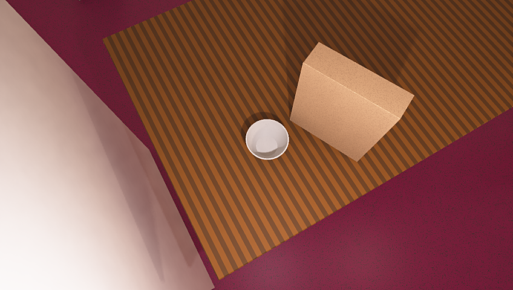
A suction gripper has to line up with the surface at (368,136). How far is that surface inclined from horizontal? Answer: 90 degrees
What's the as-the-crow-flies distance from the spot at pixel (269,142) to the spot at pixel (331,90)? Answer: 9.6 inches
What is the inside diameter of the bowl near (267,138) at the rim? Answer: 3.7 inches
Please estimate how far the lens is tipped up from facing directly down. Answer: 19 degrees
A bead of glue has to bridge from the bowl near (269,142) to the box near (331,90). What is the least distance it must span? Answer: 1.6 inches
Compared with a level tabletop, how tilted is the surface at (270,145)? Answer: 0 degrees
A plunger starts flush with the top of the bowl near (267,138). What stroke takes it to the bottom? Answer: 1.9 inches
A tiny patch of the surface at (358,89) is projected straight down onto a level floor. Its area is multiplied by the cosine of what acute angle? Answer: 1 degree
